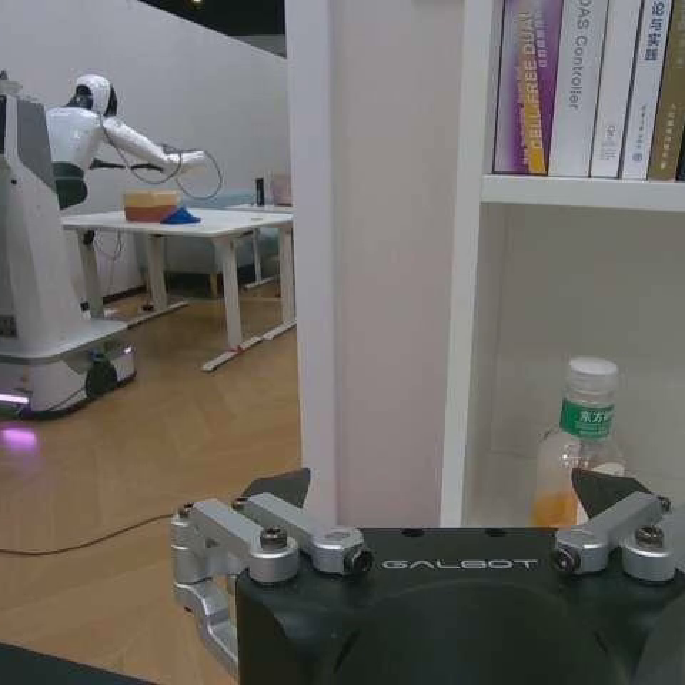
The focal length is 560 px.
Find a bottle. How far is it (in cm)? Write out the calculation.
Location: (584, 443)
Endpoints: (543, 439), (615, 446)
Span in pixels = √((615 - 543)² + (446 - 439)²) = 72 px
Real span ≈ 5.8 cm
Depth = focal length · real span / span in pixels = 560 · 5.8 / 72 = 45.1 cm
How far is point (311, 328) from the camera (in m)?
0.72
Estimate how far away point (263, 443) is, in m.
2.22
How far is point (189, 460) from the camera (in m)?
2.09
